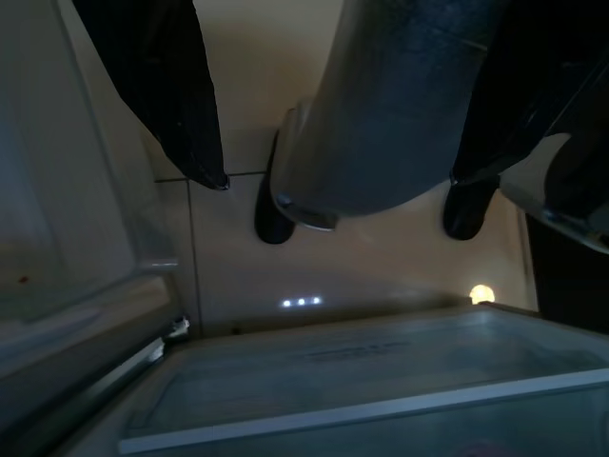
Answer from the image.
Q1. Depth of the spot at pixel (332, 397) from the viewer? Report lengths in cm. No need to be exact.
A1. 34

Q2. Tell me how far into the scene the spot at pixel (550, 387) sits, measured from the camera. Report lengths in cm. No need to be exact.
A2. 33

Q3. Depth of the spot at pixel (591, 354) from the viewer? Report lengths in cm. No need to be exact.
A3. 37

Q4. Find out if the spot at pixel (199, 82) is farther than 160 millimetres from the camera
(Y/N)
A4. N

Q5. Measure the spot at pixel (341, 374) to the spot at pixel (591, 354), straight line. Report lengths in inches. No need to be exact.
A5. 10

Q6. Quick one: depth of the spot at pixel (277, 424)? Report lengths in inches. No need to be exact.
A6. 12

